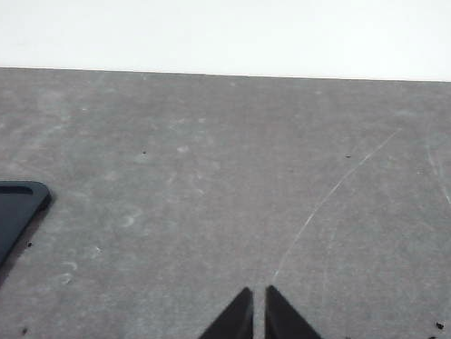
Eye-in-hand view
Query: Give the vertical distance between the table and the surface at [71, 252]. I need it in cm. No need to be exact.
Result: 0 cm
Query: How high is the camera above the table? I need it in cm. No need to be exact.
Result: 21 cm
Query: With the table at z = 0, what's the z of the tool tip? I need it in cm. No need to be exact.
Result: 12 cm
